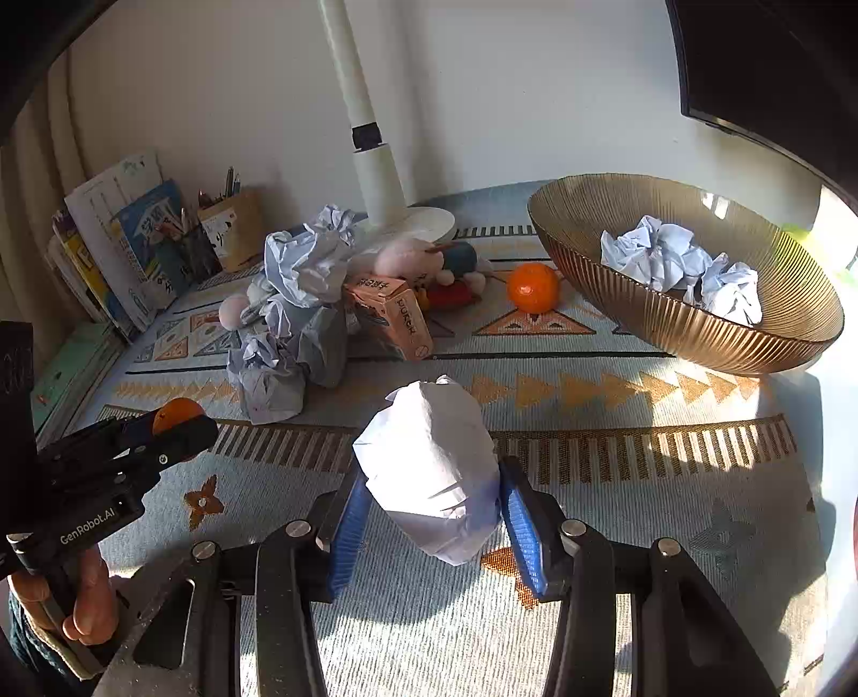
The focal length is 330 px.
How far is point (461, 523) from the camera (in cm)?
9.2
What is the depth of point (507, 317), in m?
0.235
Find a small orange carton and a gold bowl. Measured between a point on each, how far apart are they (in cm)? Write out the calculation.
Small orange carton: at (385, 306), depth ≈ 17.9 cm
Gold bowl: at (570, 211), depth ≈ 25.4 cm
Difference across the image ≈ 18.8 cm
Depth difference = 25.4 − 17.9 = 7.5 cm
Distance = √(difference across the image² + depth difference²) = √(18.8² + 7.5²) = 20.2 cm
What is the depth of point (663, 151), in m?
0.278
